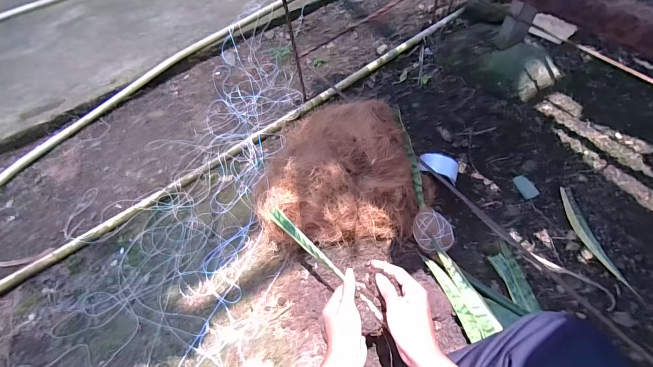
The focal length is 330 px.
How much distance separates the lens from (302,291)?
0.63 m

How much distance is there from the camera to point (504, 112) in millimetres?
816

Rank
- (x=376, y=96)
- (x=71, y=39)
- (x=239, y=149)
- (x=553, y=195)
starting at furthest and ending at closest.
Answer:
(x=71, y=39), (x=376, y=96), (x=239, y=149), (x=553, y=195)

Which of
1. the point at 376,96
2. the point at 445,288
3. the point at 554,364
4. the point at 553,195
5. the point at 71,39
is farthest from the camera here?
the point at 71,39

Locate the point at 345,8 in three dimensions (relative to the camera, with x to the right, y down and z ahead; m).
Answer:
(0.066, -0.606, 1.134)

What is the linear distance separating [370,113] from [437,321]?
0.37m

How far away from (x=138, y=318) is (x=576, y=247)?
846mm

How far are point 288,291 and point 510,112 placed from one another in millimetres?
688

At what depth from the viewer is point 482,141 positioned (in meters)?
0.78

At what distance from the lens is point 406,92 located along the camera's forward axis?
35.17 inches

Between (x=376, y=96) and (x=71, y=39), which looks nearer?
(x=376, y=96)

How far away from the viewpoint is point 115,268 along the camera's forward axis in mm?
692

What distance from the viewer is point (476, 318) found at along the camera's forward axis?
0.57m

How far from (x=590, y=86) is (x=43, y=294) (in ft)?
4.49

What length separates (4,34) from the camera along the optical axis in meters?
1.13

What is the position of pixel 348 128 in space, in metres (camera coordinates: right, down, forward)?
(0.039, -0.096, 0.572)

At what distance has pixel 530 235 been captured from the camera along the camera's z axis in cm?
65.2

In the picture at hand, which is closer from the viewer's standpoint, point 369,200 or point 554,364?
point 554,364

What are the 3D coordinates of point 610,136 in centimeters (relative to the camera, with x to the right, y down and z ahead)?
(66.6, -11.0, 75.4)

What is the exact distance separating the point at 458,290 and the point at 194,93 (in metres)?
0.85

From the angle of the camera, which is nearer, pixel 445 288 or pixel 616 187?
pixel 445 288

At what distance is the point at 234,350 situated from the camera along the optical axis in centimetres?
58.5

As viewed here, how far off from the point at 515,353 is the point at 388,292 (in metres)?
0.17
